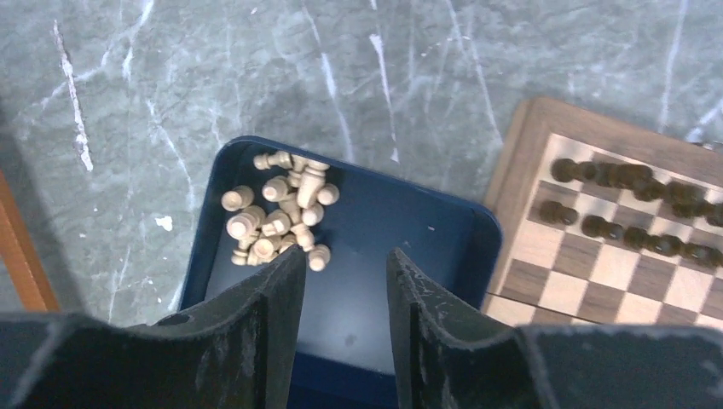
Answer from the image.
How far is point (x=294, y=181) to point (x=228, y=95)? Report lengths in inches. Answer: 3.2 inches
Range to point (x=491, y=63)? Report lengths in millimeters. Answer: 269 millimeters
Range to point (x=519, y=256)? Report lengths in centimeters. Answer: 26.4 centimeters
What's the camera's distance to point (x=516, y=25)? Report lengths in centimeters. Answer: 26.6 centimeters
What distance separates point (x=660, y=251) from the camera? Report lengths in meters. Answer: 0.262 meters
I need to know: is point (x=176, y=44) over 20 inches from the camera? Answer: no
